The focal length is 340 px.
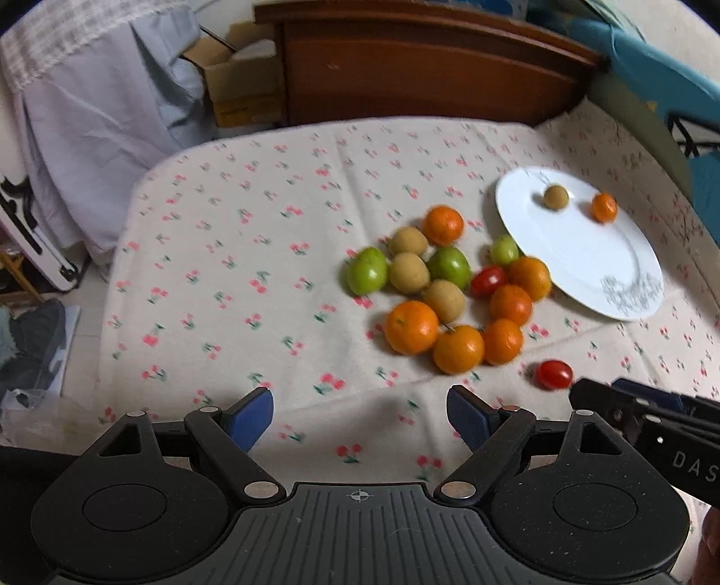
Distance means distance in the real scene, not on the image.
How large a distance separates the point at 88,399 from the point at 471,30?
895 mm

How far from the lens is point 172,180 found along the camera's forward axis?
0.303 meters

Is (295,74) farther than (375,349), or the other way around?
(295,74)

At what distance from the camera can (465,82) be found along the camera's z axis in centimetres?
36.9

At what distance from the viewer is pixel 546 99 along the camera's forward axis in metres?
0.376

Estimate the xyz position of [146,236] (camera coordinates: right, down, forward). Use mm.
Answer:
(-196, -68, 258)

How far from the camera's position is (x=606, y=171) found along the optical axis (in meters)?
0.335

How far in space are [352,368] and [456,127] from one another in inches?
13.96

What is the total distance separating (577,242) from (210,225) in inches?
13.57

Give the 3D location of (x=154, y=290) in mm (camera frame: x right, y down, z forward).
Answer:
(-162, -16, 227)

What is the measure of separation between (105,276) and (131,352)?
2.094ft

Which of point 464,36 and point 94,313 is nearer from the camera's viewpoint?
point 464,36

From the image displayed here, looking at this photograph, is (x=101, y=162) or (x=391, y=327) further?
(x=101, y=162)

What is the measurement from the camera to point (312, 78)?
0.361m

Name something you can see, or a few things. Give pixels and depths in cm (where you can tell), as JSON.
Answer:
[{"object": "lone red tomato", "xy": [554, 374], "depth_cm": 18.9}, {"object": "dark wooden cabinet", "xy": [405, 68], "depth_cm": 35.4}, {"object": "cherry-print tablecloth", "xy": [225, 270], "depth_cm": 24.1}, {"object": "hanging pale cloth", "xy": [90, 113]}, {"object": "white plate", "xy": [563, 252], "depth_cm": 26.6}]

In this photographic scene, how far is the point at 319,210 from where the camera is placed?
0.280m

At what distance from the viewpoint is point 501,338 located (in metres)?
0.192

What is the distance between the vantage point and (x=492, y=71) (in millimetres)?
349
